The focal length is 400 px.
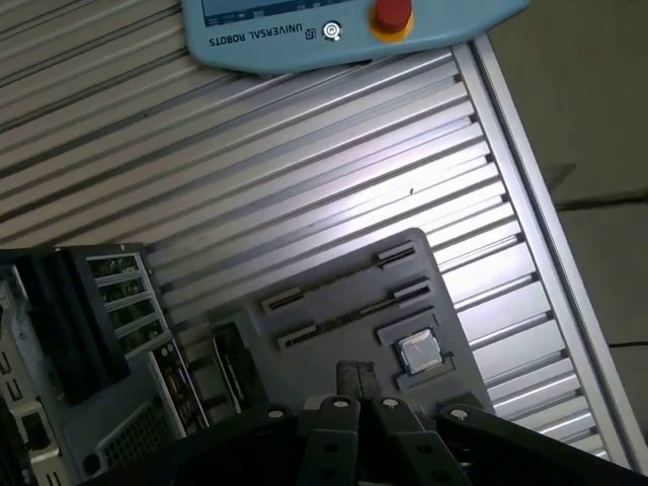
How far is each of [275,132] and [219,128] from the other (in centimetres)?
5.3

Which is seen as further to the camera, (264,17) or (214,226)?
(214,226)

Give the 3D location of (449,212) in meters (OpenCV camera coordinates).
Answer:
(0.115, -0.032, 0.369)

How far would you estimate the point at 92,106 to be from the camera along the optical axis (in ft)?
1.218

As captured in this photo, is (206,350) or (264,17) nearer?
(264,17)

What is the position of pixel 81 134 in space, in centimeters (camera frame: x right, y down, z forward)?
(-22.9, -10.6, 37.3)

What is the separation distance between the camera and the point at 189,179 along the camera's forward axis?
372 mm

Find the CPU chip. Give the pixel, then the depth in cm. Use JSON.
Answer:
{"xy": [417, 349], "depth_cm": 35.6}

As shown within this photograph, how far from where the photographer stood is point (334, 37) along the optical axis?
0.325m

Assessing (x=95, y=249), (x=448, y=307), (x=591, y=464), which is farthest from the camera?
(x=448, y=307)

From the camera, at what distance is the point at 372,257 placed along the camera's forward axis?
1.201 ft

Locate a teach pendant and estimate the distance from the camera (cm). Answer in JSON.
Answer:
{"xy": [344, 25], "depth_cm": 32.5}

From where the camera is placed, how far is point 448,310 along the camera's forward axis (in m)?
0.364

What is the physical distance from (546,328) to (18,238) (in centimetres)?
50.6

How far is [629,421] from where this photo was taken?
37.1cm

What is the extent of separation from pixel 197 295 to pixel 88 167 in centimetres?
15.8

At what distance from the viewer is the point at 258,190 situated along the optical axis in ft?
1.217

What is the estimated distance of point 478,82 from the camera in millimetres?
365

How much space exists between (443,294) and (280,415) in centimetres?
28.6
